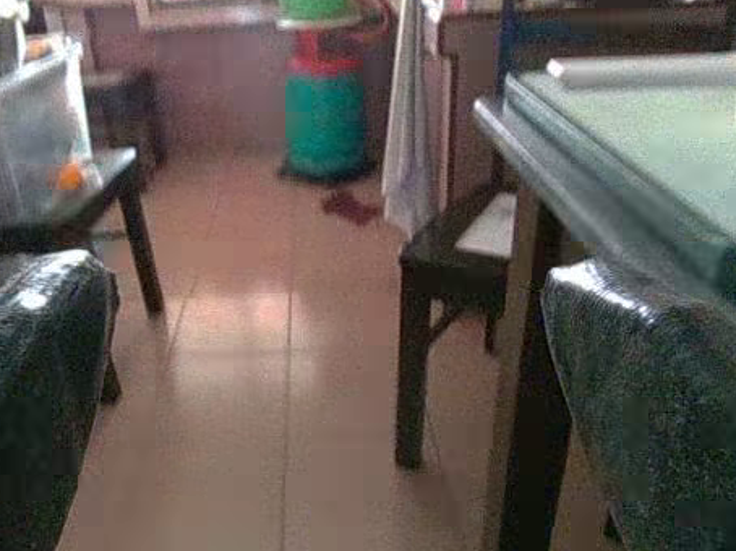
further back: the spot at pixel (36, 224) or the spot at pixel (41, 414) ... the spot at pixel (36, 224)
the spot at pixel (727, 367) depth from viewpoint ... 69 mm
camera-to-spot at pixel (624, 318) distance ... 82 mm
the spot at pixel (634, 310) distance from viewpoint ... 81 mm
viewer distance to the spot at pixel (38, 266) ... 85 mm
estimated depth of the spot at pixel (730, 224) ... 272 mm
